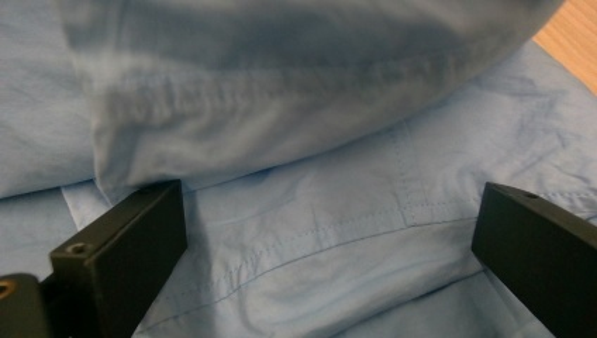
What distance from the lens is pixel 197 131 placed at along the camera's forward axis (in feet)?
0.265

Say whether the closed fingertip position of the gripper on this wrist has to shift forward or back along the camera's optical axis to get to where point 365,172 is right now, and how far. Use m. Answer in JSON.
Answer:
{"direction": "back", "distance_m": 0.020}

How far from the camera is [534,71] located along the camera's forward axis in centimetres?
11.0

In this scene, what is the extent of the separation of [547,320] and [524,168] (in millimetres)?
44

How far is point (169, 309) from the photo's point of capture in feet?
0.254

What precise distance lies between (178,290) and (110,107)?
0.164 ft

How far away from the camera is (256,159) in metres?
0.087

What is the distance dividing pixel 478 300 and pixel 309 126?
2.53 inches

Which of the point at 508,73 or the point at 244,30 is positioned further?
the point at 508,73

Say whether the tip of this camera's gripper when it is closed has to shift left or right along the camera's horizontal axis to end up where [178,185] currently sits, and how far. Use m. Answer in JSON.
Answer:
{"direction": "left", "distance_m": 0.041}

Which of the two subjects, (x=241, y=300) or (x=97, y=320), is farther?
(x=241, y=300)

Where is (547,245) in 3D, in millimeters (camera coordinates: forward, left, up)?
(63, -52, -16)

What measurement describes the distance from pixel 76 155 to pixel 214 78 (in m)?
0.048

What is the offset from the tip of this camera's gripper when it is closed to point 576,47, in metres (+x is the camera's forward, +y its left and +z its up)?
(0.026, -0.118, 0.062)

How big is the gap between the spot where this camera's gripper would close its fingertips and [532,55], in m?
0.096

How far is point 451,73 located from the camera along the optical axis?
0.095 metres

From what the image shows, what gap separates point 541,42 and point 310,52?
0.127 meters

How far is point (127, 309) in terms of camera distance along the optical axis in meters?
0.060

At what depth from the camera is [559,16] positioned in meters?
0.149

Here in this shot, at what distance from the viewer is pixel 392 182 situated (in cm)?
9.1

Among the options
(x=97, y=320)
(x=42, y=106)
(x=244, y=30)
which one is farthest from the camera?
(x=42, y=106)

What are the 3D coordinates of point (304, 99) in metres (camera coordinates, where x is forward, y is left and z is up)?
(0.084, -0.002, 0.019)

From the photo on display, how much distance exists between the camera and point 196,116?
0.079 metres

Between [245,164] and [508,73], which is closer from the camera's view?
[245,164]

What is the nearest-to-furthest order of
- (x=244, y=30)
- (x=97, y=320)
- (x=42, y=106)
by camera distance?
(x=97, y=320)
(x=244, y=30)
(x=42, y=106)

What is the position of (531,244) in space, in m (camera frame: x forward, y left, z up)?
(0.067, -0.051, -0.017)

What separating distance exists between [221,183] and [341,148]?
3.8 cm
